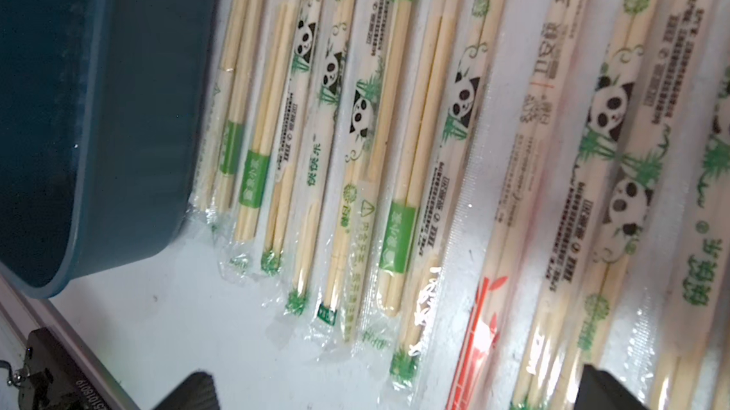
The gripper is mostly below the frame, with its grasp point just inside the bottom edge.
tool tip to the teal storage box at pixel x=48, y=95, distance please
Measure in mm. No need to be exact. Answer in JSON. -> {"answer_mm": 348}
